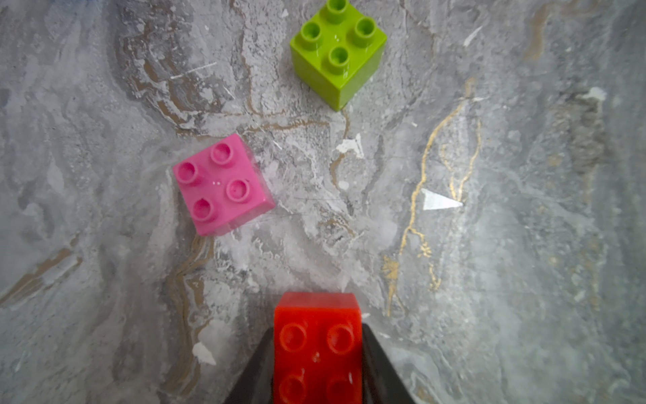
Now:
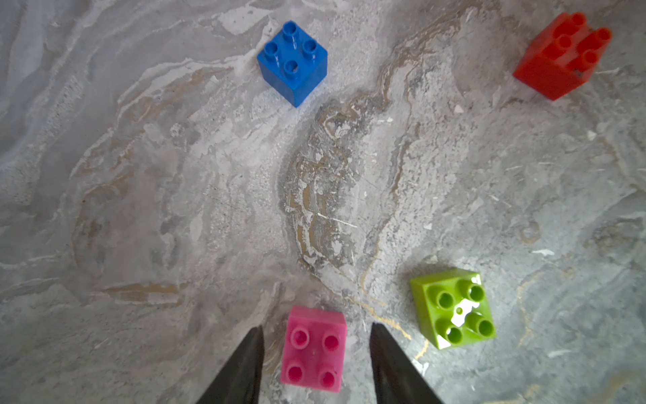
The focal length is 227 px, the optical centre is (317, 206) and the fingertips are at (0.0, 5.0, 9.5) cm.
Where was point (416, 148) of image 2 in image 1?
out of view
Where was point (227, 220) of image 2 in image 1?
[84, 148]
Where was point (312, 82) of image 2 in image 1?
out of view
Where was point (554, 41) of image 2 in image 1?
out of view
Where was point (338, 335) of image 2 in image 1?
[226, 143]
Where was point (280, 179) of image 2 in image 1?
[115, 73]
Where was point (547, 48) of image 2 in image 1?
out of view
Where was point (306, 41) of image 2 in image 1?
out of view
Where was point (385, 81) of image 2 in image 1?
out of view
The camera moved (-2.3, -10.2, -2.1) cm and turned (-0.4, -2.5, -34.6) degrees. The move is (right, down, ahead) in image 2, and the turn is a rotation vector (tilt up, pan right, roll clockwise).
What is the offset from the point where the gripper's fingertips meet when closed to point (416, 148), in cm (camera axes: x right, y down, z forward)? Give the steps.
In image 1: out of view, so can't triangulate
Estimated depth ~ 14.8 cm
Right of the camera ~ 6.5 cm
Down from the camera ~ -3.5 cm
Offset = (right, down, depth) - fingertips = (6.5, -3.5, 14.8) - (0.0, 5.0, 9.5) = (6.5, -8.5, 5.3) cm
Is that point where the fingertips would close? no
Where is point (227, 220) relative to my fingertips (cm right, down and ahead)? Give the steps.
In image 1: (84, 148)
Lens distortion: small
Without the rotation = (84, 148) rotated by (0.4, 2.5, 34.6) degrees = (173, 33)
Parallax in y = 33 - 220 = -187 px
Pixels from centre = 33 - 206 = -173 px
Depth = (focal length * move down - pixels from centre * move ahead) / parallax = (227 * (-10.2) - (-173) * (-2.1)) / (-187) = (-2315.4 - 363.3) / (-187) = -2678.7 / (-187) = 14.3 cm
Right of the camera = (x - centre x) * depth / focal length = (227 - 317) * 14.3 / 227 = -5.7 cm
Down from the camera = (y - centre y) * depth / focal length = (220 - 206) * 14.3 / 227 = 0.9 cm
Offset = (right, down, depth) - fingertips = (-5.7, 0.9, 14.3) - (0.0, 5.0, 9.5) = (-5.7, -4.1, 4.8) cm
Is that point where the fingertips would close? no
